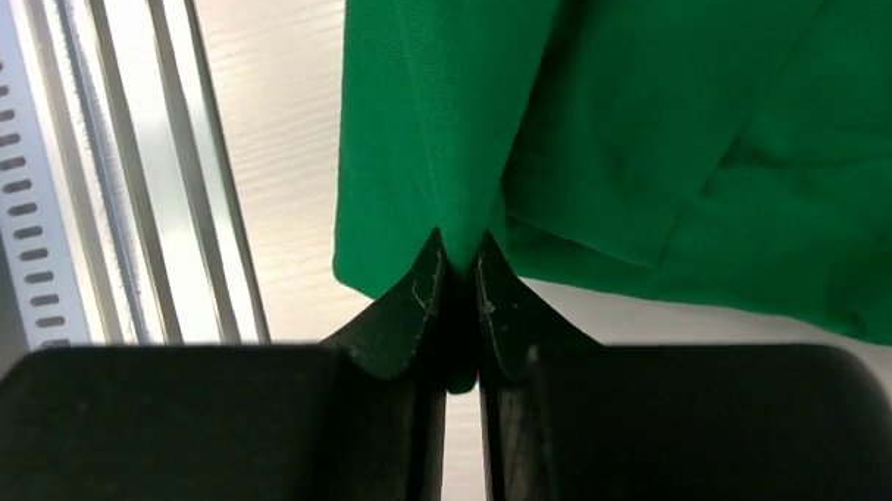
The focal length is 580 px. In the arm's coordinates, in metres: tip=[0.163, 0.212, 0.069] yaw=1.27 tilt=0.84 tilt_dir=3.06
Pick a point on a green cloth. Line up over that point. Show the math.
Green cloth: pixel (644, 37)
Spot straight below the gripper: (499, 220)
Gap right in the image ~ 0.048 m
Gap up in the image ~ 0.060 m
Image right, in the arm's axes = (cos(yaw), sin(yaw)) = (cos(1.27), sin(1.27)) = (0.296, 0.955)
Image up, in the arm's axes = (-sin(yaw), cos(yaw)) = (-0.955, 0.296)
Move = gap right * image right + gap up * image up = 0.048 * (0.296, 0.955) + 0.060 * (-0.955, 0.296) = (-0.043, 0.064) m
New position = tip + move = (0.163, 0.212) + (-0.043, 0.064) = (0.120, 0.276) m
Length of the move = sqrt((-0.043)**2 + 0.064**2) = 0.077 m
Already lined up (within 0.02 m)? 0.077 >= 0.02, so no
